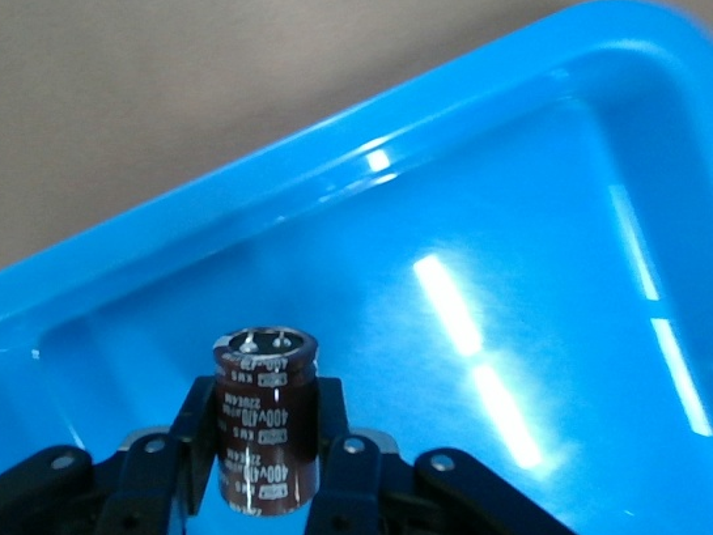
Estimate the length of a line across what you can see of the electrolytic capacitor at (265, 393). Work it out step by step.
Physical size ≈ 5.2 cm
Edge pixels: (264, 327), (269, 515)
Size in the image = √((269 - 264)² + (515 - 327)²) = 188 px
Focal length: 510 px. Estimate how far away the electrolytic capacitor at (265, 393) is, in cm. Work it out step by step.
Distance = focal length · physical size / size in the image = 510 · 5.2 / 188 = 14.1 cm
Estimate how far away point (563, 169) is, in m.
0.169
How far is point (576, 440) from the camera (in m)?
0.184
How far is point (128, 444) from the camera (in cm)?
12.5
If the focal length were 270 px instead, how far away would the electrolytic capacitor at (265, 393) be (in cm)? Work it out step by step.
Distance = focal length · physical size / size in the image = 270 · 5.2 / 188 = 7.5 cm
